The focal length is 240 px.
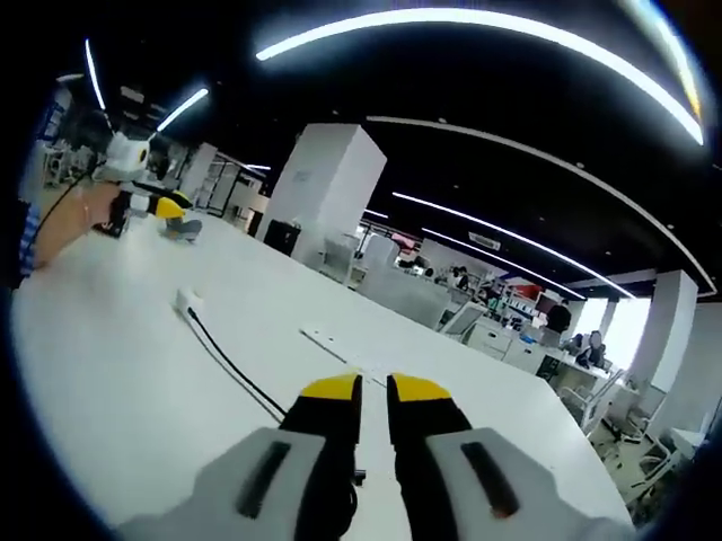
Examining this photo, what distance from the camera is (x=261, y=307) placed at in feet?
1.59

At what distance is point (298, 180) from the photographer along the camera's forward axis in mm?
3163

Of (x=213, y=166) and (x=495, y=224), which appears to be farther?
(x=213, y=166)

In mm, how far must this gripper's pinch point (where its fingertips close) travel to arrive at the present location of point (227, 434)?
176

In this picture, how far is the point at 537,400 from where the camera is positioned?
0.50 m

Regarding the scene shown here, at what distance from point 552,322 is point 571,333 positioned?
1.21 metres

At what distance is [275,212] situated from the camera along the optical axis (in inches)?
127.99

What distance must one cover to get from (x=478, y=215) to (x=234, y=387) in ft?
16.25

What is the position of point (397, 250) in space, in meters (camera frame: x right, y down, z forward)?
(0.272, -0.245, 2.719)

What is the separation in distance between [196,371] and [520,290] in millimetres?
5406

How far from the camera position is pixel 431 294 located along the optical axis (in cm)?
110.7

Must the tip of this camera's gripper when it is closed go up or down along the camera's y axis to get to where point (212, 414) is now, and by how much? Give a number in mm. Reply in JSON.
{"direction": "down", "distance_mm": 84}

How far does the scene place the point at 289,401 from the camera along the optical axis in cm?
24.4

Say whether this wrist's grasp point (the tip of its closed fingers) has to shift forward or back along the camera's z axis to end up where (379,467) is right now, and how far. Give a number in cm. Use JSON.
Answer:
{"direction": "forward", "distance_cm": 6.1}

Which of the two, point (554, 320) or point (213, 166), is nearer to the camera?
point (554, 320)

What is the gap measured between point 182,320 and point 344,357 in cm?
29.6

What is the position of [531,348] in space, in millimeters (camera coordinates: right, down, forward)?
(1523, 742, 1841)

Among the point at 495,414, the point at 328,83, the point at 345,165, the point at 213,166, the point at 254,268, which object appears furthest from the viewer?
the point at 213,166

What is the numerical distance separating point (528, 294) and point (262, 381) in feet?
17.68

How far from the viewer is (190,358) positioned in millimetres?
213

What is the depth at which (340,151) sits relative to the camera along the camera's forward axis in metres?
2.94

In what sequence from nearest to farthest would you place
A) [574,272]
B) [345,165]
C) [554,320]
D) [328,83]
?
[328,83] < [345,165] < [554,320] < [574,272]

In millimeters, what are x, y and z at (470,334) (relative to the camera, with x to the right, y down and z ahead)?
(937, 601, 2113)

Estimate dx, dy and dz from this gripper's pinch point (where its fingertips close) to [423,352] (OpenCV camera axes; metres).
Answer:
(0.129, 0.172, 0.510)

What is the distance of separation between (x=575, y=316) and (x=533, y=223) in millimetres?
2658

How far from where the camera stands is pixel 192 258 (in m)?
0.53
